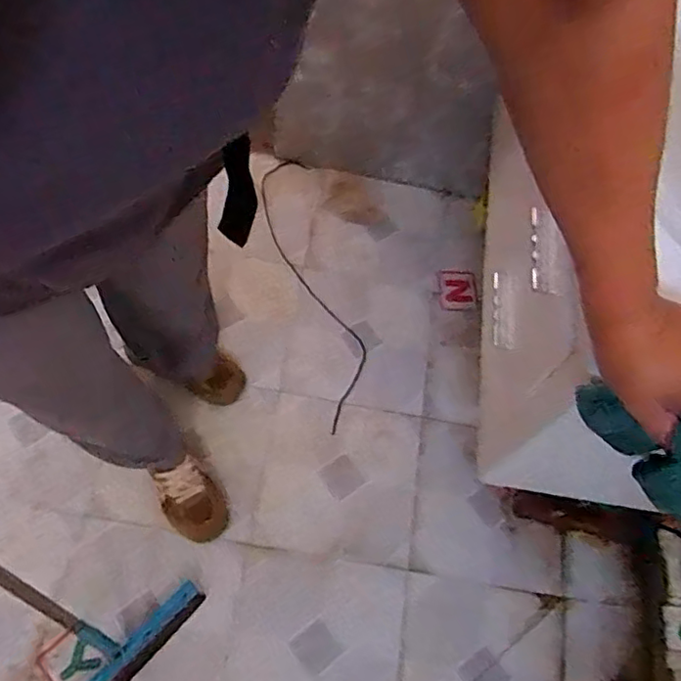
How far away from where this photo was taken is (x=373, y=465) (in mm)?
1235

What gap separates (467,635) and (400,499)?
27.0cm

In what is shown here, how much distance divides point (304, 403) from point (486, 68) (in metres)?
0.743

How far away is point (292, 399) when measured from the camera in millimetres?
1273

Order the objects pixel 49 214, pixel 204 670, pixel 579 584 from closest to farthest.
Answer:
pixel 49 214
pixel 204 670
pixel 579 584

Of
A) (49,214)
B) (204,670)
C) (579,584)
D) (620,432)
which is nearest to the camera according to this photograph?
(49,214)

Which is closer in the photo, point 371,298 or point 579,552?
point 579,552

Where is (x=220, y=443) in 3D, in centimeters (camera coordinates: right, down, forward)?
(-24.1, 20.8, 120.7)

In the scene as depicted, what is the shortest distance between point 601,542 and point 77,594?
0.975 meters

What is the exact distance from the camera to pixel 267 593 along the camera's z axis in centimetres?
110.3

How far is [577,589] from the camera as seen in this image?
3.813ft

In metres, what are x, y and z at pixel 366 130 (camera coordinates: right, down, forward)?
(0.060, -0.487, 1.389)

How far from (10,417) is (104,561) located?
333 mm

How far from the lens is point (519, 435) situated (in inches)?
32.84

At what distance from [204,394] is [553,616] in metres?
0.788

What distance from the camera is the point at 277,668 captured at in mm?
1041

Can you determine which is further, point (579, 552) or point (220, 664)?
point (579, 552)

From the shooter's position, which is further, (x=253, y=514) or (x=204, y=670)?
(x=253, y=514)

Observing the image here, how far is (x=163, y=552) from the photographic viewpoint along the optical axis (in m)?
1.113

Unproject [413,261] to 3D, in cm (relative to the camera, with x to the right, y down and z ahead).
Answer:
(17.5, -18.9, 144.2)

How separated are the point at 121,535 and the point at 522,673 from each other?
780mm

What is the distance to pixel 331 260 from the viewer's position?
4.733ft

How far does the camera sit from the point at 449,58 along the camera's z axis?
44.89 inches
